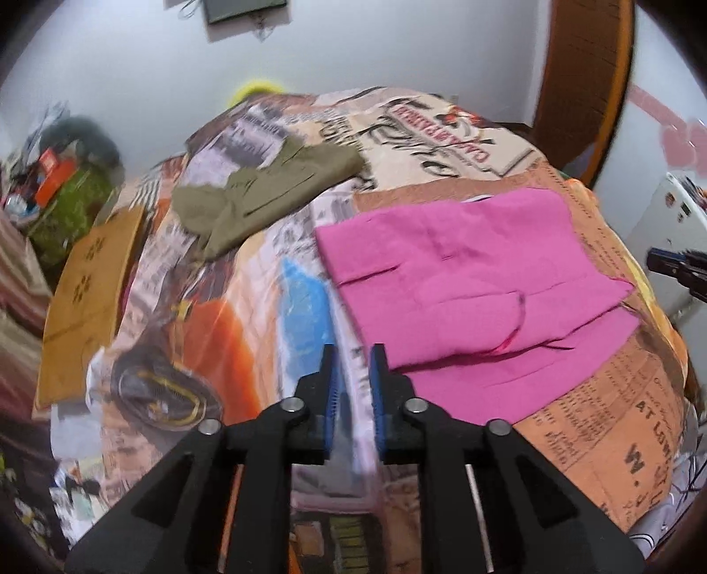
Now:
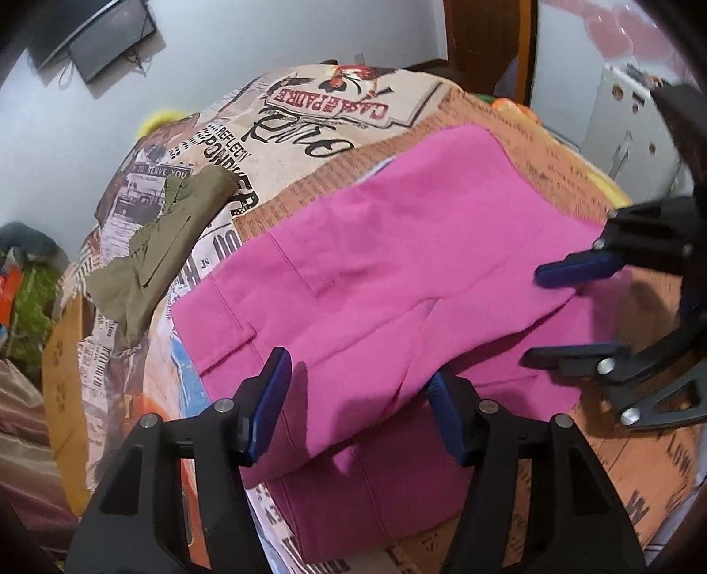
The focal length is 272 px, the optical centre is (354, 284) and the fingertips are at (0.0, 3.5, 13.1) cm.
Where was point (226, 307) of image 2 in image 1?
[376, 241]
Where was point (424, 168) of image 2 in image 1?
[519, 208]
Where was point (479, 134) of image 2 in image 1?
[557, 199]
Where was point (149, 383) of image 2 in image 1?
[234, 290]
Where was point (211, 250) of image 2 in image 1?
[329, 207]
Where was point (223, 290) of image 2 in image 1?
[375, 230]
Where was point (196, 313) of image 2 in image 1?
[349, 238]
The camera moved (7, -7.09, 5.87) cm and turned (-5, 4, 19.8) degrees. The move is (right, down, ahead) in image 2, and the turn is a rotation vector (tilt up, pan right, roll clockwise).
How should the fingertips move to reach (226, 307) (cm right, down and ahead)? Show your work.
In image 1: (376, 241)
Lens distortion: too large to triangulate
Estimated depth ~ 16.8 cm
Right of the camera ~ -8.7 cm
Down from the camera ~ 1.5 cm
Offset = (right, down, depth) - fingertips = (-8.7, 1.5, 16.8) - (0.0, 3.5, 13.1) = (-8.7, -2.0, 3.7) cm
Between the fingers? no
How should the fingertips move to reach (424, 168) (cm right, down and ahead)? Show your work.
In image 1: (519, 208)
Lens distortion: too large to triangulate
Estimated depth ~ 21.9 cm
Right of the camera ~ 6.2 cm
Down from the camera ~ -10.2 cm
Offset = (right, down, depth) - fingertips = (6.2, -10.2, 21.9) - (0.0, 3.5, 13.1) = (6.2, -13.7, 8.8) cm
Between the fingers? no
